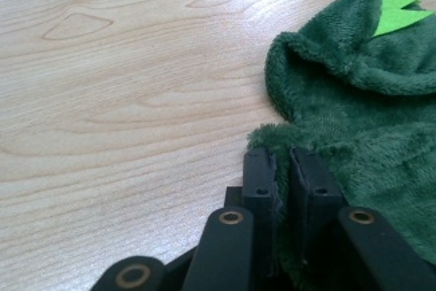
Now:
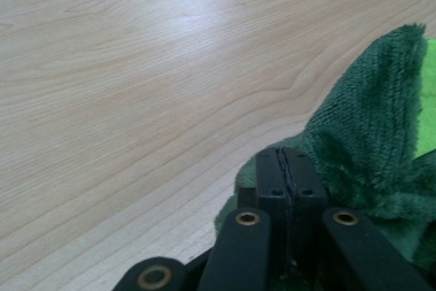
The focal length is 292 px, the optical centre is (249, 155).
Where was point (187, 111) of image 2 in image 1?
hidden
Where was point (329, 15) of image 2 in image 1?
out of view
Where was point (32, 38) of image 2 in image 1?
[140, 46]
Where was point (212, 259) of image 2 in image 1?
on the gripper
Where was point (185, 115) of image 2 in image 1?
hidden
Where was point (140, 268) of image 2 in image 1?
on the gripper
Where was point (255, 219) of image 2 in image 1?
on the gripper
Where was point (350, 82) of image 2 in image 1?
moved
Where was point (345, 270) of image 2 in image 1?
on the gripper
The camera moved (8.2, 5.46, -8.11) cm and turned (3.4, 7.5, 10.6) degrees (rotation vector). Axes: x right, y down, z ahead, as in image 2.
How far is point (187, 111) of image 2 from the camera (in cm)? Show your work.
Same point in image 1: hidden, so can't triangulate
Depth ~ 19.7 cm
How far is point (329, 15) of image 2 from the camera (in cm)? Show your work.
Same point in image 1: out of view, so can't triangulate
Depth ~ 27.3 cm
